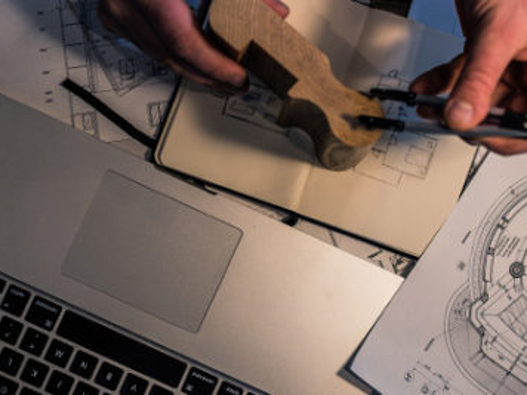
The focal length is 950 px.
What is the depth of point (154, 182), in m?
0.699
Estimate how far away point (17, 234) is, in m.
0.693
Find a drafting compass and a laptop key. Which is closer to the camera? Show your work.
Drafting compass: pixel (483, 130), depth ~ 59.7 cm
Laptop key: pixel (120, 348), depth ~ 68.4 cm
Comparison: 59.7 < 68.4
Closer: drafting compass
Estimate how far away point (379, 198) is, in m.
0.714
